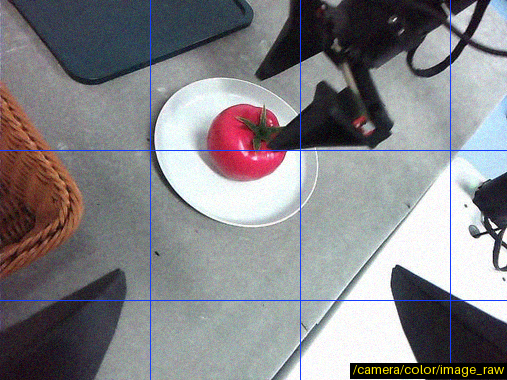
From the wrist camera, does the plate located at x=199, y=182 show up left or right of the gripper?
left

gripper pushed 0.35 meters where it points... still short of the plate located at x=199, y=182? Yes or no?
no

